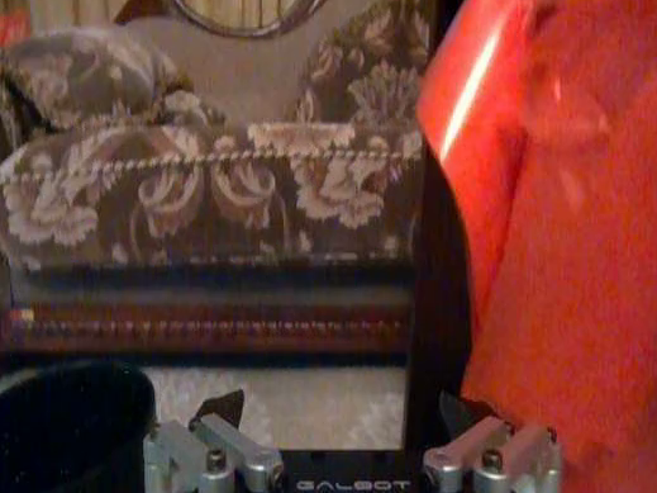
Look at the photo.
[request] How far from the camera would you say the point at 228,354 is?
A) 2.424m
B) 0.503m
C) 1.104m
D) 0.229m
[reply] C) 1.104m
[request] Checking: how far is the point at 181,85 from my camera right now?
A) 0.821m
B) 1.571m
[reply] B) 1.571m
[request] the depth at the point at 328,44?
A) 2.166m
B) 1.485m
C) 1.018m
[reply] B) 1.485m
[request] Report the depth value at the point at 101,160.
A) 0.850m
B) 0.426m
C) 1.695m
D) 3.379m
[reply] A) 0.850m
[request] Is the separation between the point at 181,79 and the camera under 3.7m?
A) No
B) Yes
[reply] B) Yes
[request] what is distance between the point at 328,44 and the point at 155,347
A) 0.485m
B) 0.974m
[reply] B) 0.974m
